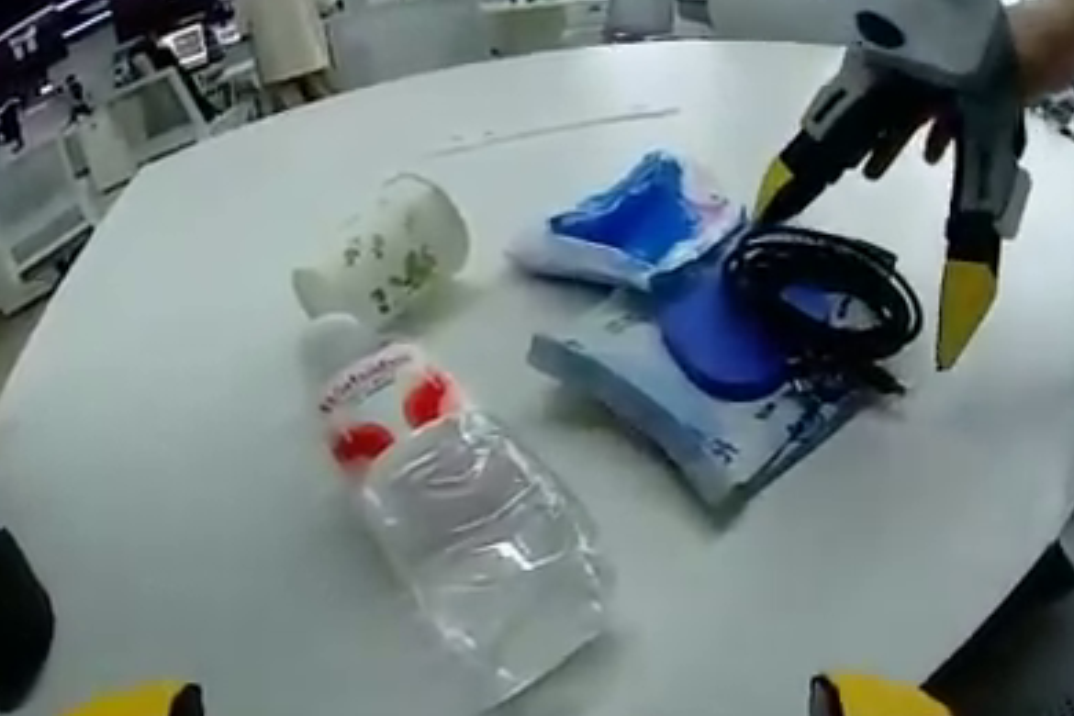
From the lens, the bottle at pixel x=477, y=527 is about 16.3cm away.
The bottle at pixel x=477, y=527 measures 5.0cm across.
